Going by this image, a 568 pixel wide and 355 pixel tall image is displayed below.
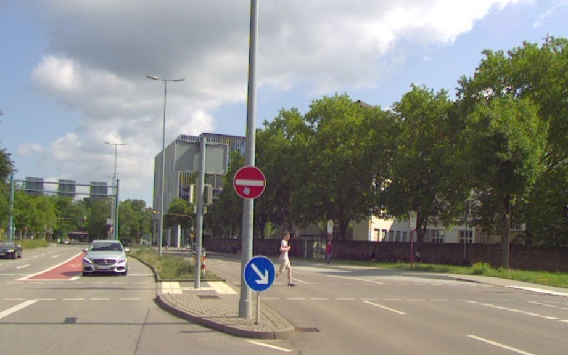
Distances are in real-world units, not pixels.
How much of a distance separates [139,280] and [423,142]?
39335 millimetres

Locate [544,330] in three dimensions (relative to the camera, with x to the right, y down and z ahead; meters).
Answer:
(4.55, 2.58, 10.65)

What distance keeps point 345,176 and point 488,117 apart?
24.3 metres

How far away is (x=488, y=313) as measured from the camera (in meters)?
13.4

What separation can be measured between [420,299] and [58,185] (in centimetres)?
5546

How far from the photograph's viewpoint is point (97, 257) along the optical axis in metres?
24.4

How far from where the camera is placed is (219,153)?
19.6 m

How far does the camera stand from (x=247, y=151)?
76496 mm

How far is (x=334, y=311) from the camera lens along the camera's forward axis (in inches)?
519

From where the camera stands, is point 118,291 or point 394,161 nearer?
point 118,291

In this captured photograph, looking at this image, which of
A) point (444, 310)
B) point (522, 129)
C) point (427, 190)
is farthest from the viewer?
point (427, 190)

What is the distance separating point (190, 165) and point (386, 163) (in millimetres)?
47619

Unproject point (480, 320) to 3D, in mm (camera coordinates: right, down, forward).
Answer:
(3857, 2722, 11955)

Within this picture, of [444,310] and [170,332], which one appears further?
[444,310]

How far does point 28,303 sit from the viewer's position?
1383 centimetres

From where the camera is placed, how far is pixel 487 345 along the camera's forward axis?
8.86 m

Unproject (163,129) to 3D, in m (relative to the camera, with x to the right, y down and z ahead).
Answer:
(-8.31, -3.11, 42.37)

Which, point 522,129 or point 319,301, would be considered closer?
point 319,301

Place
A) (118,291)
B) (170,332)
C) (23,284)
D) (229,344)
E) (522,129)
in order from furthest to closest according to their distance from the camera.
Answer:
(522,129) → (23,284) → (118,291) → (170,332) → (229,344)

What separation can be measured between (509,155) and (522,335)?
2606cm

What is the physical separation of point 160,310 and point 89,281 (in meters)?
9.06

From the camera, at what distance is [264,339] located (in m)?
9.28

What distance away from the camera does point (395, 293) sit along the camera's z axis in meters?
18.6
